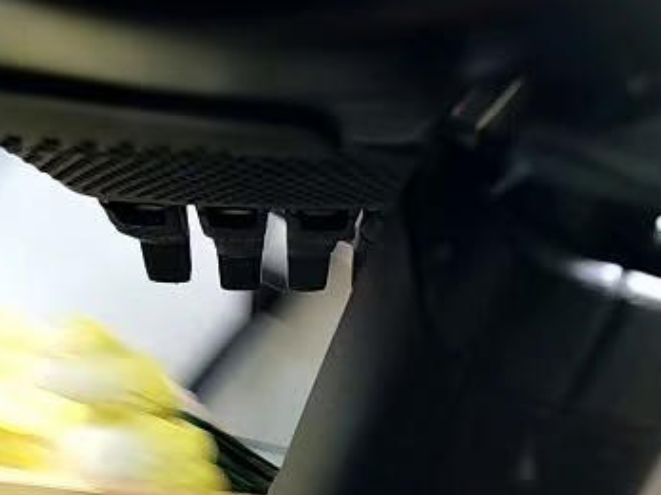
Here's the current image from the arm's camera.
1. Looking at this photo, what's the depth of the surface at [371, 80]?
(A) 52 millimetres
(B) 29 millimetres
A
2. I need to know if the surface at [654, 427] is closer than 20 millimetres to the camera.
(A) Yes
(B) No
B
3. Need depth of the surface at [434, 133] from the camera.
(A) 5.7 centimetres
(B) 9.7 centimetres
A
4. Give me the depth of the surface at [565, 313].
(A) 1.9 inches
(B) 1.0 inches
A
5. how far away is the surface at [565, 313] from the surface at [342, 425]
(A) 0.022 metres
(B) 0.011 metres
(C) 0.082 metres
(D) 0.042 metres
A
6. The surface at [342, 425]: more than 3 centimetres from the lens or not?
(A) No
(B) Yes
B
